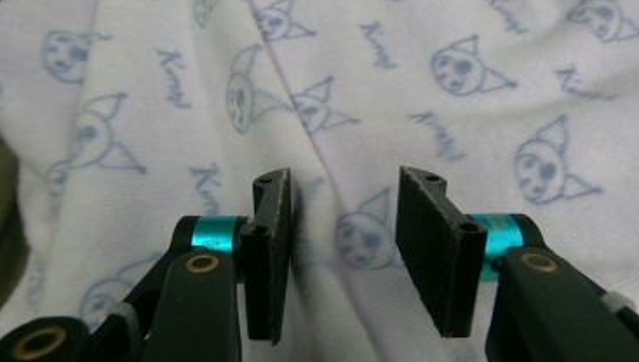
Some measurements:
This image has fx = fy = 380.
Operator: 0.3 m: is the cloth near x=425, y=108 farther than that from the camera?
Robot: No
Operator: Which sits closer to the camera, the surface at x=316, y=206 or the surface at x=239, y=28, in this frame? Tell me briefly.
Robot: The surface at x=316, y=206 is nearer the lens.
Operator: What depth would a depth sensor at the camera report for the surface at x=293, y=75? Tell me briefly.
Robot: About 0.142 m from the camera.
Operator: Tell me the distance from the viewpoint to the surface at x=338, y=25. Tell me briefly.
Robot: Estimated at 0.156 m.
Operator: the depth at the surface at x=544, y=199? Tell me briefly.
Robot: It's 0.117 m away.
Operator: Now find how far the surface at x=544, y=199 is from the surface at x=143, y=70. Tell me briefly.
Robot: Approximately 0.153 m.
